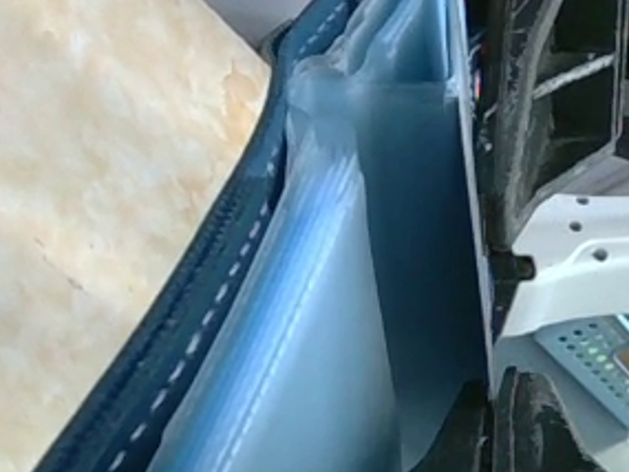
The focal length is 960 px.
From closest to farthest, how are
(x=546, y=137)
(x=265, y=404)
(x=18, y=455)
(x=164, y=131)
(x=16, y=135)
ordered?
(x=265, y=404) → (x=546, y=137) → (x=18, y=455) → (x=16, y=135) → (x=164, y=131)

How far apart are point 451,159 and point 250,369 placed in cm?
4.2

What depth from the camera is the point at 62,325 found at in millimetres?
446

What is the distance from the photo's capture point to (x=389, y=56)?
119 millimetres

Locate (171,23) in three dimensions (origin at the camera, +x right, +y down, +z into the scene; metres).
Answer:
(-0.086, -0.133, 0.631)

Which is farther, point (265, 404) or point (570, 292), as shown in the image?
point (570, 292)

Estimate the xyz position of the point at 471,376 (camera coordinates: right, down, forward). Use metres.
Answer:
(0.022, 0.020, 0.134)

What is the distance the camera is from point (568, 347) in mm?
836

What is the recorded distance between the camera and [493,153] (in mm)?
183

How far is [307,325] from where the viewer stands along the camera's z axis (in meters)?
0.104

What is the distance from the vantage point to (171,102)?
59.0 cm

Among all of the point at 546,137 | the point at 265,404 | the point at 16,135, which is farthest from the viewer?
the point at 16,135

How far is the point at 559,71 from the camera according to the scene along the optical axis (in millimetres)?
220

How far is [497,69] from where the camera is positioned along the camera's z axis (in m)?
0.189

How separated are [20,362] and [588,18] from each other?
286mm

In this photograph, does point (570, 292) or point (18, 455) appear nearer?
point (18, 455)

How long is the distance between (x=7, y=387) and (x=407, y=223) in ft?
1.051

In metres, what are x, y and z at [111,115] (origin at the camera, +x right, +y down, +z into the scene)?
(-0.104, -0.063, 0.542)

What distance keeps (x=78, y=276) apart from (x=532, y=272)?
0.211 m

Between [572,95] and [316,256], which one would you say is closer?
[316,256]

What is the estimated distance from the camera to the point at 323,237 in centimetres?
10.7

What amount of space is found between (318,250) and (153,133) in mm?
468
